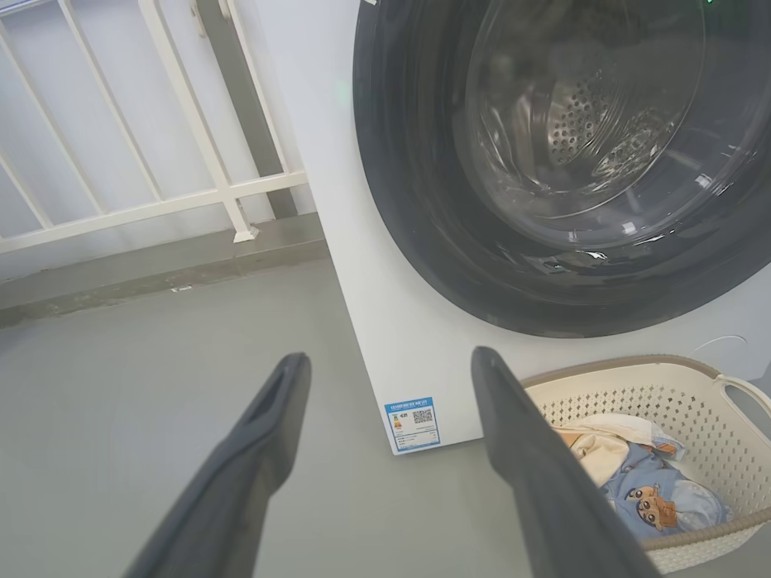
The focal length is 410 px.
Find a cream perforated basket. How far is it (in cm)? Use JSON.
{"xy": [665, 389], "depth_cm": 51.4}
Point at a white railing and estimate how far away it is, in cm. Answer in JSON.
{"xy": [287, 180], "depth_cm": 107.0}
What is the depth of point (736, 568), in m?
0.412
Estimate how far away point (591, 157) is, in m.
0.428
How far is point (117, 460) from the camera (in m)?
0.662
